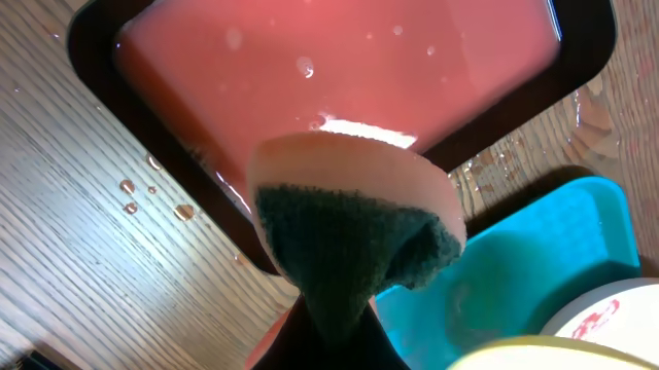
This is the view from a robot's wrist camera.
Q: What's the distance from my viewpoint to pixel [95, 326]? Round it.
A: 0.26 m
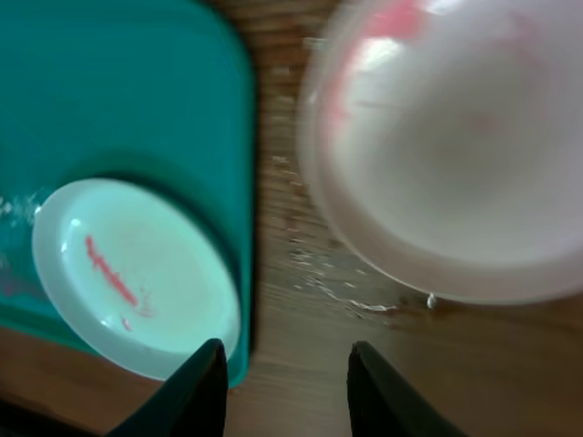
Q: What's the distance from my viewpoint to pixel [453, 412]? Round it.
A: 0.29 m
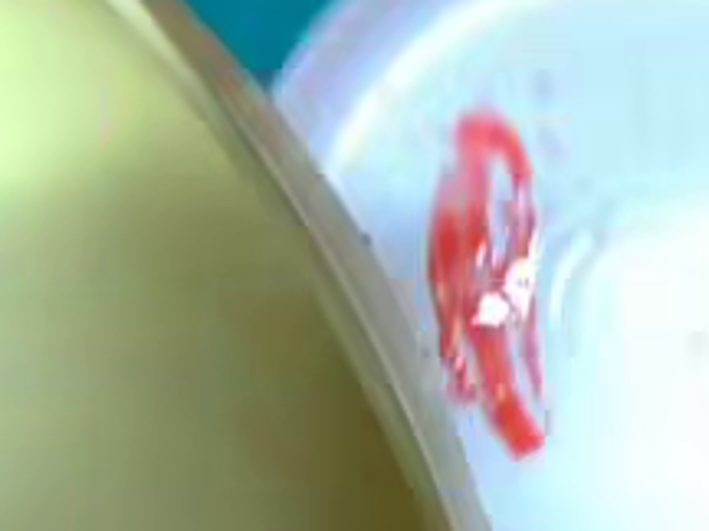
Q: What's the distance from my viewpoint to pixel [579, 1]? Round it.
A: 0.23 m
